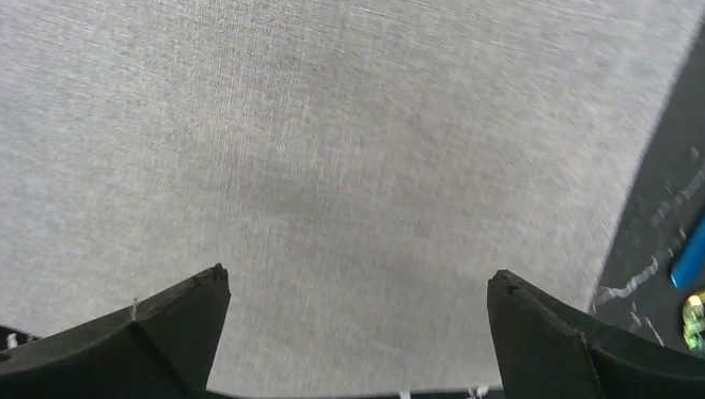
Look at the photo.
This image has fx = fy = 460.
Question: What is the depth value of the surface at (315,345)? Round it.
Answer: 9 in

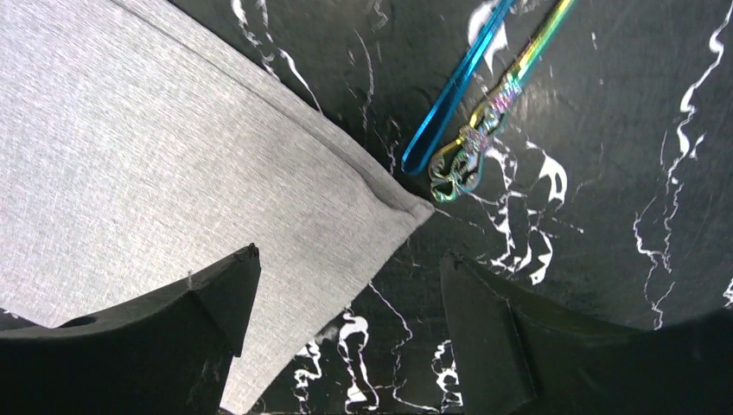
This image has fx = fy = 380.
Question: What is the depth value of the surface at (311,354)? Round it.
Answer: 11 in

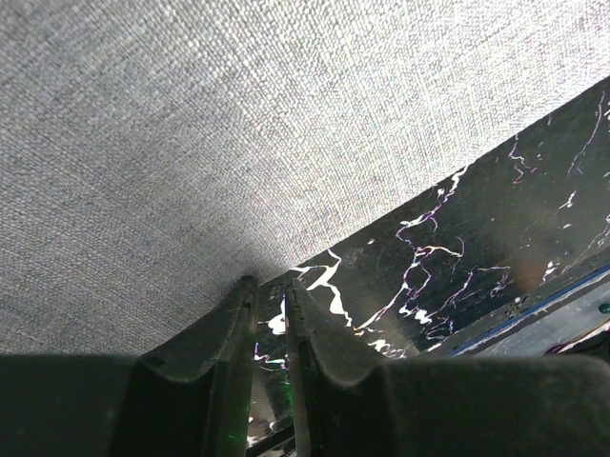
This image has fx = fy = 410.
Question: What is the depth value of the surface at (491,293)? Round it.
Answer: 11 in

